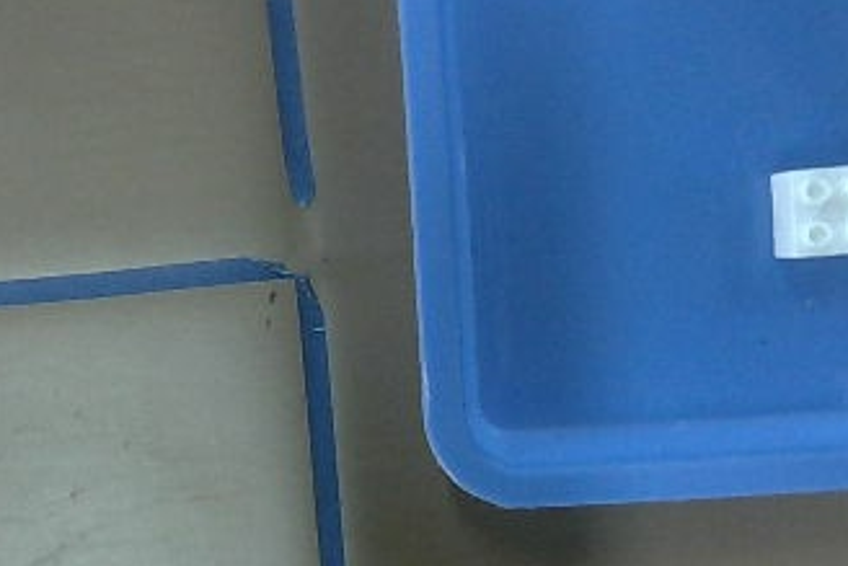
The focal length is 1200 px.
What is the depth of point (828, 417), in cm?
47.1
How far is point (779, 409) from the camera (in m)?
0.472
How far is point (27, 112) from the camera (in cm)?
46.7
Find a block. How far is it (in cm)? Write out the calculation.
Location: (826, 208)
Edges: (823, 168), (827, 256)
Size in the image = √((827 − 823)² + (256 − 168)²) = 88 px
Physical size ≈ 3.3 cm
Distance from the camera = focal length × physical size ÷ size in the image = 1200 × 3.3 ÷ 88 = 45.0 cm
